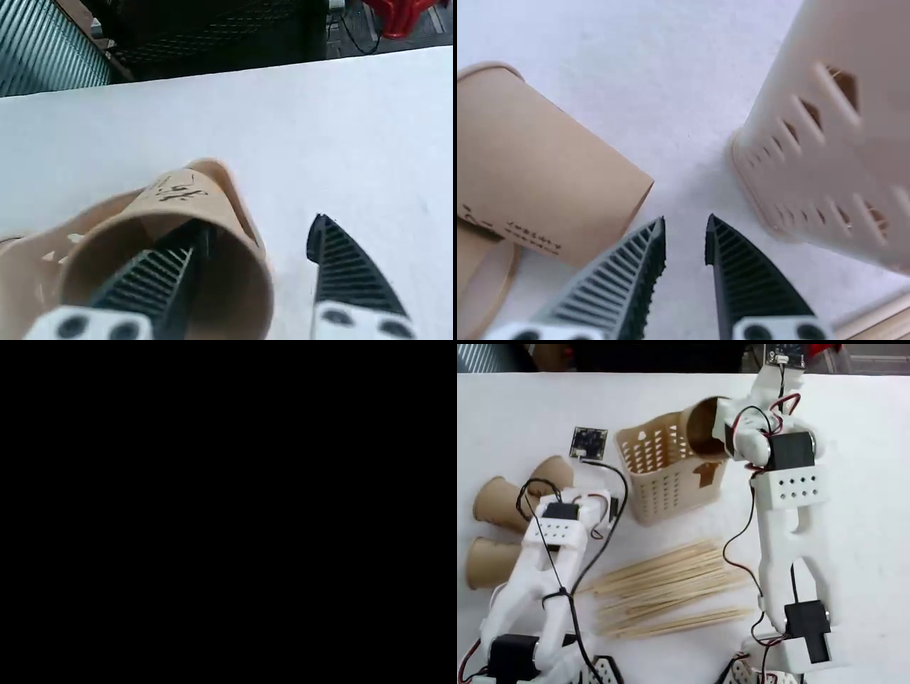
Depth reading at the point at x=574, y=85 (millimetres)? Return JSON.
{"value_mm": 183}
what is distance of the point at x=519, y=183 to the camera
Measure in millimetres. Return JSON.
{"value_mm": 122}
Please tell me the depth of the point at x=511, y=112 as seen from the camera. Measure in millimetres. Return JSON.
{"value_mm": 125}
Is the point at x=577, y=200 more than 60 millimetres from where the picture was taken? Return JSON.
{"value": true}
